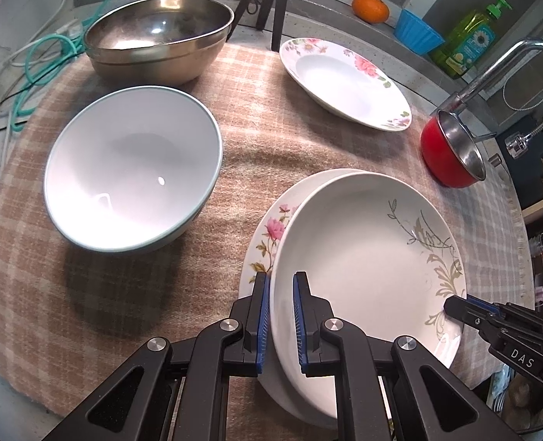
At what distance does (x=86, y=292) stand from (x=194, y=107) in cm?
14.5

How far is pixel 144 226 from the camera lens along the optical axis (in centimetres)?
13.8

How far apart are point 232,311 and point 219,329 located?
0.014 m

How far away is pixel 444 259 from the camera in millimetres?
171

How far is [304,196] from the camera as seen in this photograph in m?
0.159

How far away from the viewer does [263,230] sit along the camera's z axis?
143 millimetres

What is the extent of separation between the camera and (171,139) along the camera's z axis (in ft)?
0.467

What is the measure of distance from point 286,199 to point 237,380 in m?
0.127

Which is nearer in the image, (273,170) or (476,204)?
(273,170)

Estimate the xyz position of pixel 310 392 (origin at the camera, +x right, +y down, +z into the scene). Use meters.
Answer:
(0.020, 0.092, 0.102)

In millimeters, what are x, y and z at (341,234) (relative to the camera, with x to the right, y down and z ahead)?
(50, 10, 164)

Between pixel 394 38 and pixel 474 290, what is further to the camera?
pixel 394 38

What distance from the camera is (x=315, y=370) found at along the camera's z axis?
0.217 feet

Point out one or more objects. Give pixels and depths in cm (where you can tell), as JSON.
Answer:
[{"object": "tap", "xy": [500, 65]}, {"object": "white bowl", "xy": [131, 177], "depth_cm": 14.4}, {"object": "pink-flowered plate", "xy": [267, 238], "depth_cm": 14.3}, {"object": "red bowl", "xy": [448, 154], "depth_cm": 21.0}, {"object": "soap bottle", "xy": [471, 42]}, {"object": "steel bowl", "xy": [159, 37], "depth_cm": 17.7}]

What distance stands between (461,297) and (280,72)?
0.305m

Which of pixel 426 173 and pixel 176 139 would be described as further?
pixel 426 173

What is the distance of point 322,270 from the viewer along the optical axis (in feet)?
0.506

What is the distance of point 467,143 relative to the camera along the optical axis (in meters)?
0.249
